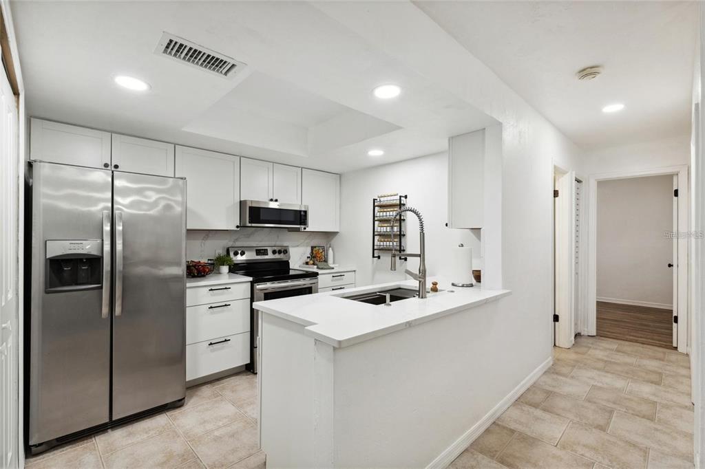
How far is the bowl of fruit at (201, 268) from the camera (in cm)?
321.1
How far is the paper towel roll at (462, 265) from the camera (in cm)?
268.0
